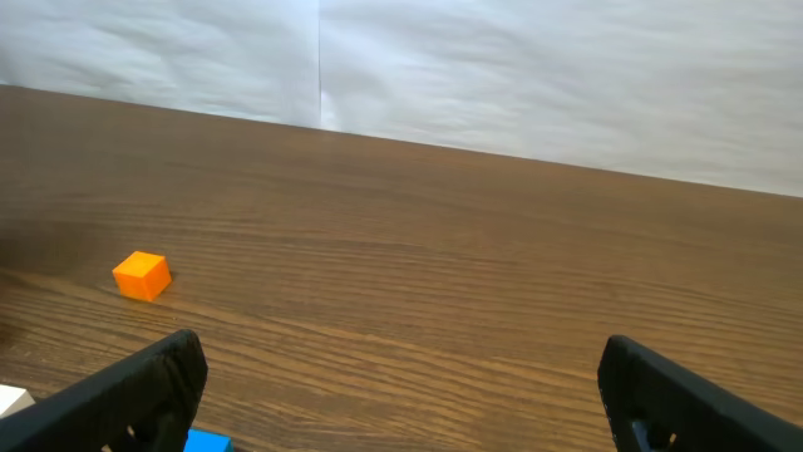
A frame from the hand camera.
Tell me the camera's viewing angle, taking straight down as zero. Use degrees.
56
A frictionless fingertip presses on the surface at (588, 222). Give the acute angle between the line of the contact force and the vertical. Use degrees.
0
